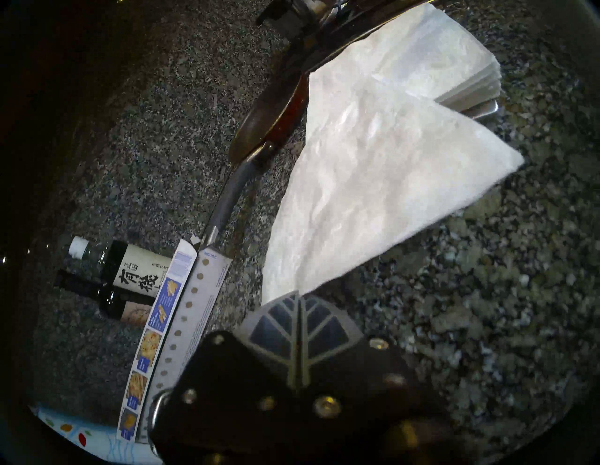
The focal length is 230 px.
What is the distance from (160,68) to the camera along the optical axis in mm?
404

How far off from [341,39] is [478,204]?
0.401 m

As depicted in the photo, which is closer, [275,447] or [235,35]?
[275,447]

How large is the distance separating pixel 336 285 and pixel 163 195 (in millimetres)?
408

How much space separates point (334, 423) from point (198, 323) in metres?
0.303

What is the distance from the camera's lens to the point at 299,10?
1.161 ft

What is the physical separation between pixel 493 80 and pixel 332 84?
0.513 feet

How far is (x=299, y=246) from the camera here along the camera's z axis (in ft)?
0.558

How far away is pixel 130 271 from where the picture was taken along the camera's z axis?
302mm

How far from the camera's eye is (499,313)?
0.320ft

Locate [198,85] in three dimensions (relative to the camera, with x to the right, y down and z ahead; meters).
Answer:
(-0.223, -0.328, 0.459)

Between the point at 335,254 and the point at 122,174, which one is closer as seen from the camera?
the point at 335,254

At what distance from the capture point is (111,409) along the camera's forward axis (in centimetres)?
34.7

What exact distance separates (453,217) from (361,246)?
63 millimetres

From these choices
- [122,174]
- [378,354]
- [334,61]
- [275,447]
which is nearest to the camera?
[275,447]

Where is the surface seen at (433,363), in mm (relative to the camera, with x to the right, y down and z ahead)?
(72, 70, 111)

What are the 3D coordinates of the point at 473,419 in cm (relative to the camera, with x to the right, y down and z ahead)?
(8.4, 9.0, 8.4)

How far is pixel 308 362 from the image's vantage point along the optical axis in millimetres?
69

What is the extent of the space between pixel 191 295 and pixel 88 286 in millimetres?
187

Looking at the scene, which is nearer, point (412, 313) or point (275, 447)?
point (275, 447)

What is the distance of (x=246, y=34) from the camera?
0.522m

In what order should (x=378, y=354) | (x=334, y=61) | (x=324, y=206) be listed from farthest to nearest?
(x=334, y=61), (x=324, y=206), (x=378, y=354)

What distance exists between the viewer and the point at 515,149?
11.6 cm
